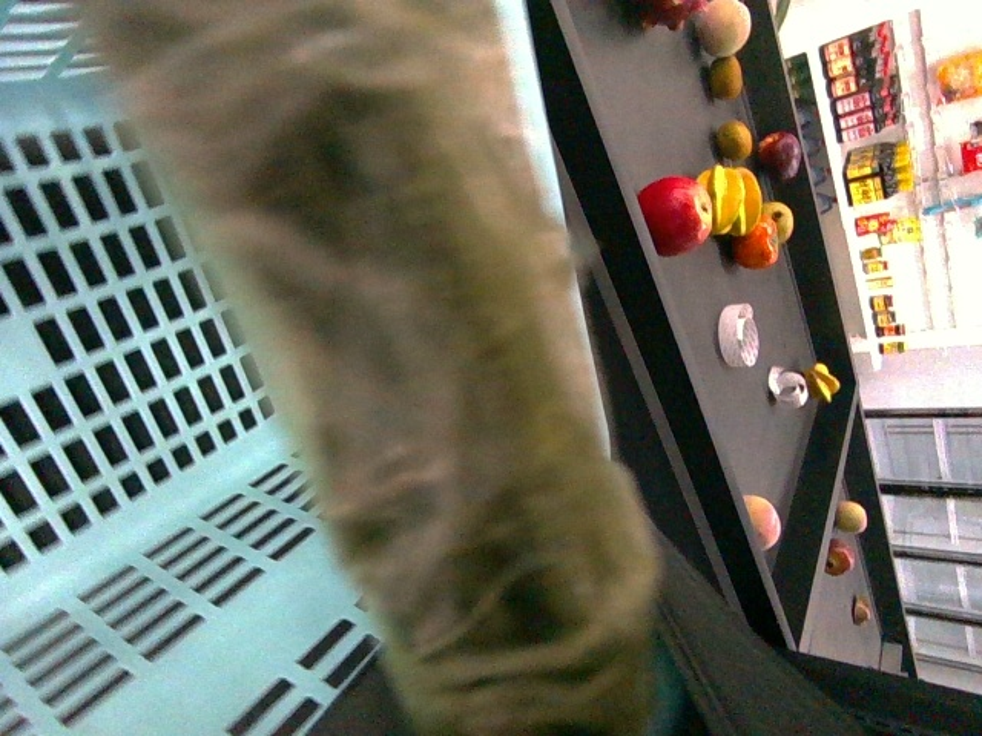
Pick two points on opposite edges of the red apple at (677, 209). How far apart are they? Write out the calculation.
Physical span ≈ 9.1 cm
Edges: (667, 178), (690, 248)
Span in pixels = sqrt((690 - 667)^2 + (248 - 178)^2) = 74 px
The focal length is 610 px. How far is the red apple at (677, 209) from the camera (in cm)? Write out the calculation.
Depth = focal length * physical span / span in pixels = 610 * 9.1 / 74 = 75.0 cm
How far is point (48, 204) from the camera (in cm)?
28.4
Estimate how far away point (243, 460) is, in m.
0.35
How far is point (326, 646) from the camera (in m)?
0.24
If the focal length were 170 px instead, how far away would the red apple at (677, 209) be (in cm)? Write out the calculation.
Depth = focal length * physical span / span in pixels = 170 * 9.1 / 74 = 20.9 cm
